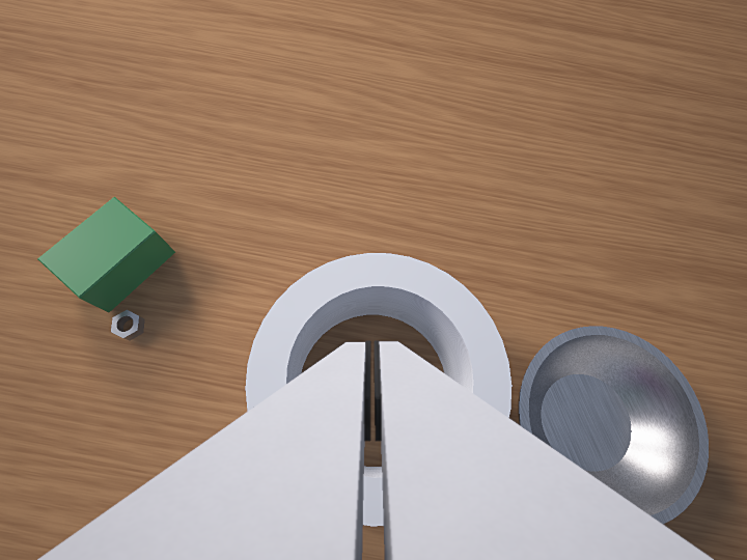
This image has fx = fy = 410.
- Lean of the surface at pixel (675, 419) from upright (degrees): 31°
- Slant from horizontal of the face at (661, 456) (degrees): 52°
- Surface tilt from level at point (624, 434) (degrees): 0°
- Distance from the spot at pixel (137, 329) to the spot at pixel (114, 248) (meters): 0.04 metres
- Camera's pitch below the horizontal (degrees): 70°
